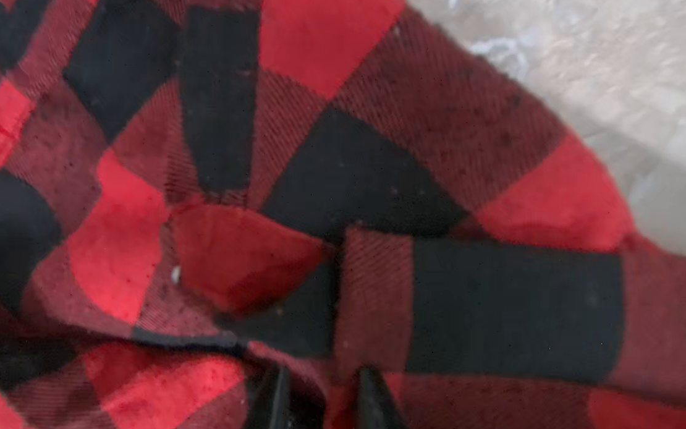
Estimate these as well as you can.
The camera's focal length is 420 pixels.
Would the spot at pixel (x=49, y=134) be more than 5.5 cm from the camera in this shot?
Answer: Yes
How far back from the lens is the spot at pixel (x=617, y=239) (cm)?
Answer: 11.2 cm
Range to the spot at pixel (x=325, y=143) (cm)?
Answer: 11.5 cm
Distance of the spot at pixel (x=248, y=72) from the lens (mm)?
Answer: 111 mm
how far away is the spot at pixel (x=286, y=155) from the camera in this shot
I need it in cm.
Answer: 11.5 cm
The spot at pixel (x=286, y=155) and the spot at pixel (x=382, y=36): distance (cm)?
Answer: 4.1 cm
